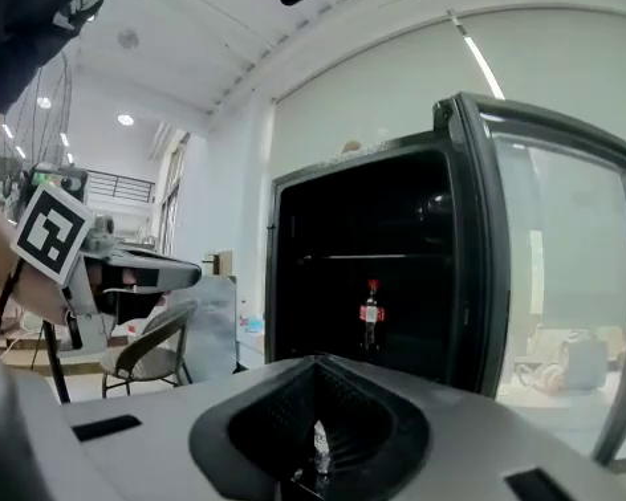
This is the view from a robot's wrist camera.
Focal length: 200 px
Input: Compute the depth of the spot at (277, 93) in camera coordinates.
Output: 64.2 inches from the camera.
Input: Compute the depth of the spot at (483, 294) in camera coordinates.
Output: 6.3 inches from the camera.
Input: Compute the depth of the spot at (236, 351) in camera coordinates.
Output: 54.5 inches from the camera.
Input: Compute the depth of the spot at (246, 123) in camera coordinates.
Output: 66.1 inches from the camera.
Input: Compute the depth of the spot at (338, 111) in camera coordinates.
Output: 48.4 inches from the camera.
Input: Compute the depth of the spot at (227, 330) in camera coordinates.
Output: 53.0 inches from the camera.
